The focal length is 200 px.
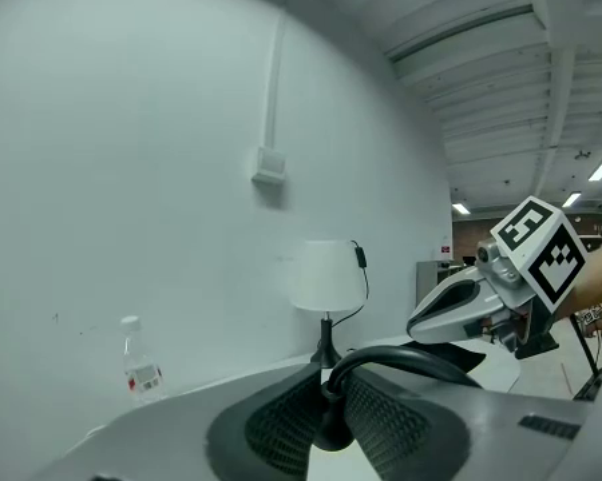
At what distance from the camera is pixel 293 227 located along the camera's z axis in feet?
2.039

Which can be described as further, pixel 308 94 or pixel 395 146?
pixel 395 146

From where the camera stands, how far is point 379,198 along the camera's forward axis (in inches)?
35.74

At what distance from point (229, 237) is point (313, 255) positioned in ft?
0.719

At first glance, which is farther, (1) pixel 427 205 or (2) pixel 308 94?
(1) pixel 427 205

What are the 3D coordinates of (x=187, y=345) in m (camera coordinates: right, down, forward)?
(-0.276, 0.239, 0.417)

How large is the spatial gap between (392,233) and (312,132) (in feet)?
2.004

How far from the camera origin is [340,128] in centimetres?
78.3

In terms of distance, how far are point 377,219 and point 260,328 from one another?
68.3 centimetres

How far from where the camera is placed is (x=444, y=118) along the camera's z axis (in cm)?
176.9

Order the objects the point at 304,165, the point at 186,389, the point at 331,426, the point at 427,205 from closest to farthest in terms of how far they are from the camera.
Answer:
the point at 331,426, the point at 186,389, the point at 304,165, the point at 427,205

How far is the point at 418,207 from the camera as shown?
1183mm

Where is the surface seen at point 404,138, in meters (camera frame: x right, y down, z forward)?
(0.653, -0.694, 1.159)

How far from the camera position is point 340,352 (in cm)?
60.1

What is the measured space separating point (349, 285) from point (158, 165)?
53.1 centimetres

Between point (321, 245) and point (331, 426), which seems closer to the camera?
point (331, 426)

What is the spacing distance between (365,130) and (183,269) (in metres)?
0.944

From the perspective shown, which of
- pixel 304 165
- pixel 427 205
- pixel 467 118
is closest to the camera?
pixel 304 165

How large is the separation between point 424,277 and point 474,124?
2.147 metres

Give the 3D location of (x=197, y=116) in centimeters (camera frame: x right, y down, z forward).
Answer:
(-27.4, -32.4, 47.4)

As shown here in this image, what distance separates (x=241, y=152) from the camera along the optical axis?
0.542 metres

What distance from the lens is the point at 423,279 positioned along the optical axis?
1087mm

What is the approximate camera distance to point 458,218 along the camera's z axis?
4197mm
